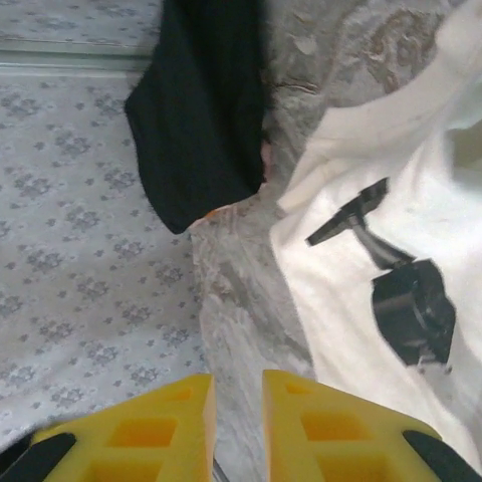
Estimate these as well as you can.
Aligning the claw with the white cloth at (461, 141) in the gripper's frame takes 7 centimetres to the right and 5 centimetres up.
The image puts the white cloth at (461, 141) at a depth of 12 centimetres.
